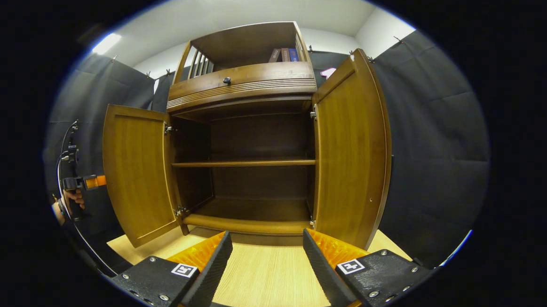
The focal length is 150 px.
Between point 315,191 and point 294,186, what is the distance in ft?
1.301

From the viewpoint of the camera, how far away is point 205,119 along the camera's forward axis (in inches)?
28.46

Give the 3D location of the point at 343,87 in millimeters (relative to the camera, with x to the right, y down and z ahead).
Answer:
(139, -150, 246)

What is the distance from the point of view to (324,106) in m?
0.378

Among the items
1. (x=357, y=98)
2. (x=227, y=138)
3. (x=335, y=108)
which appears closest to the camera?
(x=357, y=98)

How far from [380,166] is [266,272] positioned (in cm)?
50.2

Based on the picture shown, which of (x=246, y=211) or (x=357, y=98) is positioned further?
(x=246, y=211)

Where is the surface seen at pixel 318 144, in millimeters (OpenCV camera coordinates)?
(140, -32, 458)

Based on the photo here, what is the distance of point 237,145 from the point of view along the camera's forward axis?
0.872m

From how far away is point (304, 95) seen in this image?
0.460 m

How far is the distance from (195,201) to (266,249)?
469 millimetres

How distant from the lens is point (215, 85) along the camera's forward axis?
489mm

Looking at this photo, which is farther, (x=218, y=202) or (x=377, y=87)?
(x=218, y=202)

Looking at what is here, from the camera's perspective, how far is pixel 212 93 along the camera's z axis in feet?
1.602

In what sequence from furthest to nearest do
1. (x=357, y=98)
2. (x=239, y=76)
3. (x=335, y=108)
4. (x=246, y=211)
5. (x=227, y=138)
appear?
(x=227, y=138)
(x=246, y=211)
(x=239, y=76)
(x=335, y=108)
(x=357, y=98)

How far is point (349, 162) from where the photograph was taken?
0.263 m

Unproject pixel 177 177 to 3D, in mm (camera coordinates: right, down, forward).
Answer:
(-437, 118, 578)

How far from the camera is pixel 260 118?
85.0 centimetres

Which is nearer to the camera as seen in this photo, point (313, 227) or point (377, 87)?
point (377, 87)

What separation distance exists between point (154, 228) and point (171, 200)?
175mm

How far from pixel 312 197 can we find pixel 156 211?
652 mm

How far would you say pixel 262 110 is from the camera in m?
0.627

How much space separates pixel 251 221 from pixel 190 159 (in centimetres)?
45.6
